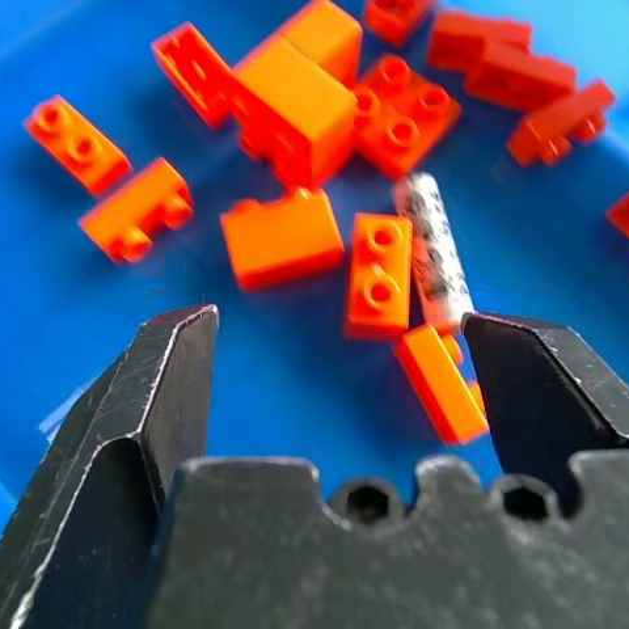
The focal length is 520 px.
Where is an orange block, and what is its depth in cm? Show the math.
Location: (376, 273)
Opposite edges: (349, 275), (409, 277)
Size in pixels = sqrt((409 - 349)**2 + (277 - 275)**2) = 60 px
True size ~ 1.6 cm
Depth = focal length * true size / size in pixels = 520 * 1.6 / 60 = 13.9 cm
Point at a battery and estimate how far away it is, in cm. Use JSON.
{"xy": [435, 248], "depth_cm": 14.6}
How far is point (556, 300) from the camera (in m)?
0.157
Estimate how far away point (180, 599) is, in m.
0.046
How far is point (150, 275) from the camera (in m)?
0.156
